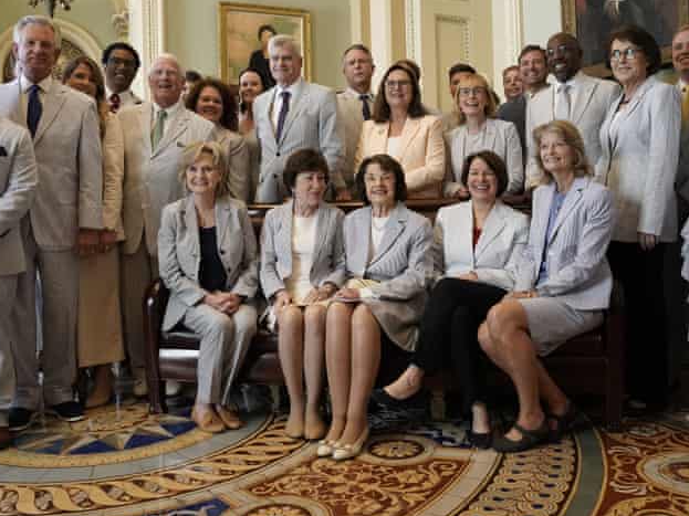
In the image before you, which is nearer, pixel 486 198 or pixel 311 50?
pixel 486 198

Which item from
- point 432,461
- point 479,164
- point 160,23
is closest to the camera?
point 432,461

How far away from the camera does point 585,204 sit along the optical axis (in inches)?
126

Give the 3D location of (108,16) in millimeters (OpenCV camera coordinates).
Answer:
(-4622, -4760, 14376)

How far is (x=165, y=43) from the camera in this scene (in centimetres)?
829

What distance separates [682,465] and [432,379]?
105 cm

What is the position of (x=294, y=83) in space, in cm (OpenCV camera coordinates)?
(-30, -104, 433)

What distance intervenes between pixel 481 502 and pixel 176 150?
247 cm

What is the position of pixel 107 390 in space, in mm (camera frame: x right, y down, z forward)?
(-1264, 708, 3977)

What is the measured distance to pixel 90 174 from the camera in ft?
12.1

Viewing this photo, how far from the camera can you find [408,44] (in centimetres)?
878

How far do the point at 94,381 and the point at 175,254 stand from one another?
87cm

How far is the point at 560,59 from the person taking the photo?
4194mm

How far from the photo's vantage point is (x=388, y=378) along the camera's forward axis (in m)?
3.35

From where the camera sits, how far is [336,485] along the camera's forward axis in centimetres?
275

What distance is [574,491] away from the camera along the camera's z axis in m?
2.62

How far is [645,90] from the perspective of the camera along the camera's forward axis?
133 inches

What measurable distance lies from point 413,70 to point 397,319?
5.44 ft

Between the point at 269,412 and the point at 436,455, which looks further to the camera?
the point at 269,412

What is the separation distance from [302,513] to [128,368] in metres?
2.17

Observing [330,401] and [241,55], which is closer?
[330,401]

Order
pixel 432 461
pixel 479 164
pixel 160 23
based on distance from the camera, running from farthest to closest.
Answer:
pixel 160 23 > pixel 479 164 > pixel 432 461

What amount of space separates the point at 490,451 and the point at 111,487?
1.51 metres
